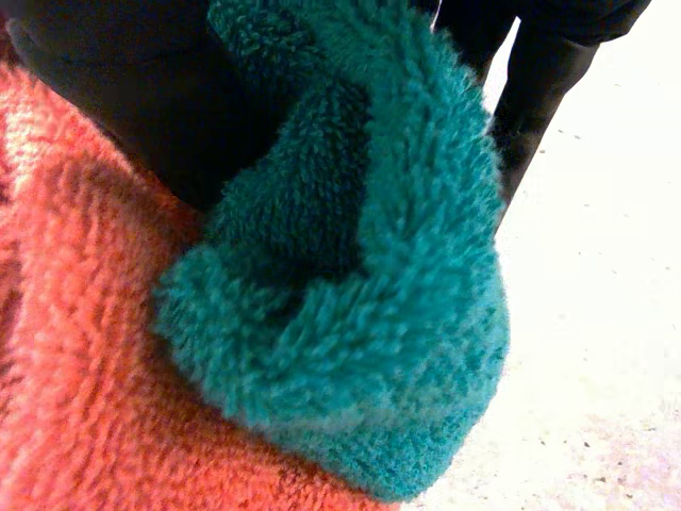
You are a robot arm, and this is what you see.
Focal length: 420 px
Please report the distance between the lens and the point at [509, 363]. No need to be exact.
51cm
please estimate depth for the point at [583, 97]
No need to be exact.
58cm
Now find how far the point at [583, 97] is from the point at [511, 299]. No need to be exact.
31cm
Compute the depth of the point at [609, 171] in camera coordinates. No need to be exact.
56cm
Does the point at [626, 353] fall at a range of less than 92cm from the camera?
Yes
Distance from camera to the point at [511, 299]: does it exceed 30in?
No
